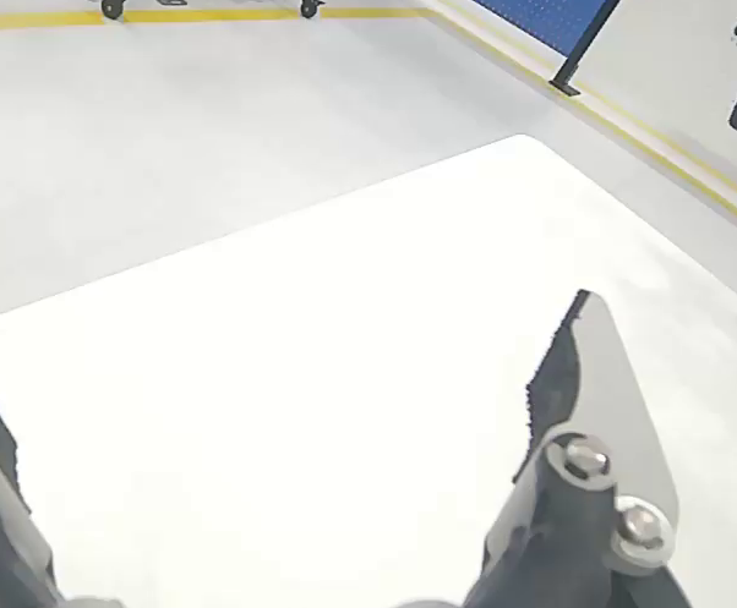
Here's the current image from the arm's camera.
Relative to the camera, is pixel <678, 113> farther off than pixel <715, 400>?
yes
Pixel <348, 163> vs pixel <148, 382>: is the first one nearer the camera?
no
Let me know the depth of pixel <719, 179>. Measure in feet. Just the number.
9.5
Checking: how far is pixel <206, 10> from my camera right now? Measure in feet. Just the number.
7.0
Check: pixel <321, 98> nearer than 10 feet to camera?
yes
